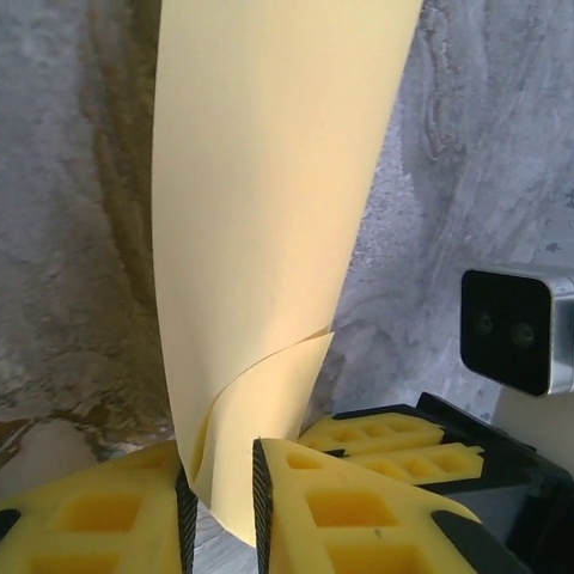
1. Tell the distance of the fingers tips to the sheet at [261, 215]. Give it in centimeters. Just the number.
5
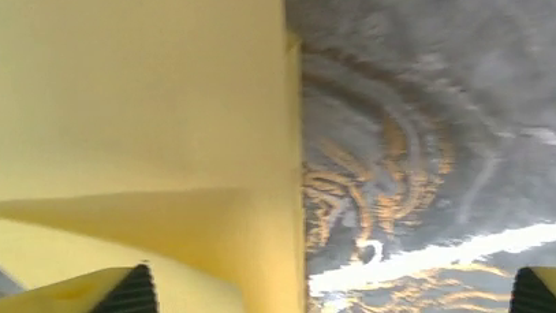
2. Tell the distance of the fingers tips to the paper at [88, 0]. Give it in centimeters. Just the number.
8
